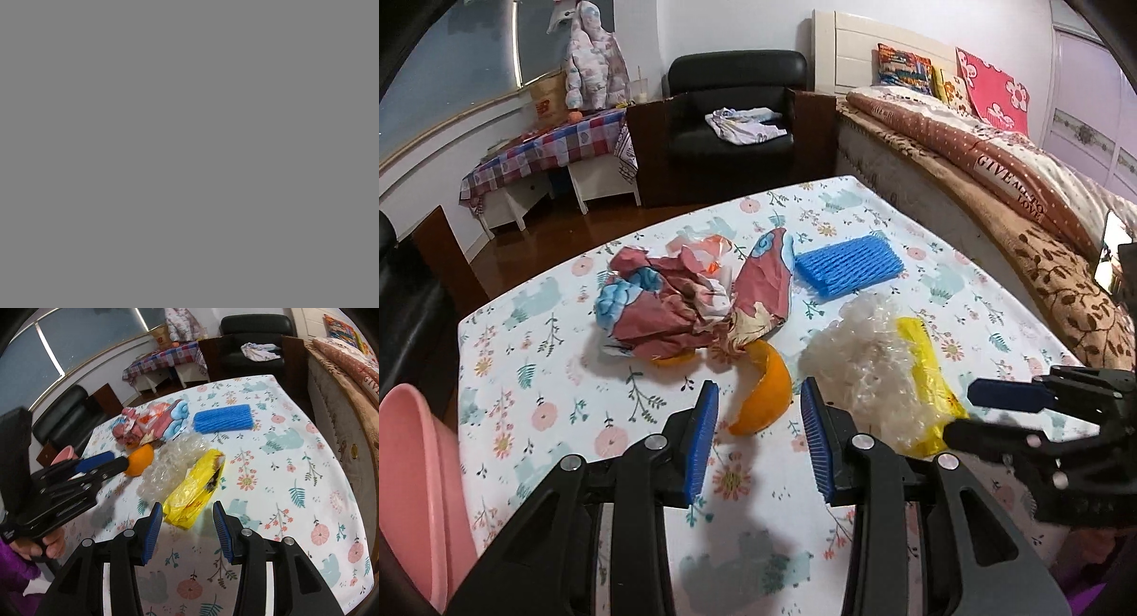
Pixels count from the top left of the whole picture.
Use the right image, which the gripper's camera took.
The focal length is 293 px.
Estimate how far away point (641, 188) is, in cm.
124.2
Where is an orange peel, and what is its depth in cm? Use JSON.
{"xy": [764, 394], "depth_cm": 14.2}
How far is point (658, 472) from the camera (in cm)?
6.8
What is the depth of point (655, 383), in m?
0.17
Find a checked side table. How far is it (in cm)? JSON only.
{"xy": [554, 146], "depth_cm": 100.7}
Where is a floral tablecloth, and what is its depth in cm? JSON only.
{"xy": [535, 394], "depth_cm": 15.9}
